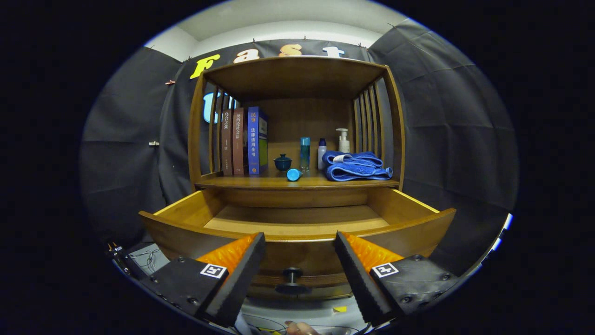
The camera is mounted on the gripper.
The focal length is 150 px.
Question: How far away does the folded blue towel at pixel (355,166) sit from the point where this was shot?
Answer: That's 14.8 inches.

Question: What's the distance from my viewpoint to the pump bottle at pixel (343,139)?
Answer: I'd say 22.9 inches.

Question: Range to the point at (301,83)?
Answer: It's roughly 18.4 inches from the lens.

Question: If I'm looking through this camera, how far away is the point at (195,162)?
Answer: Somewhere near 13.3 inches.

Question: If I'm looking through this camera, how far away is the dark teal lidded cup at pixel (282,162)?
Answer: Somewhere near 22.2 inches.

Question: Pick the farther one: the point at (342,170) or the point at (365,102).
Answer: The point at (365,102), I'd say.

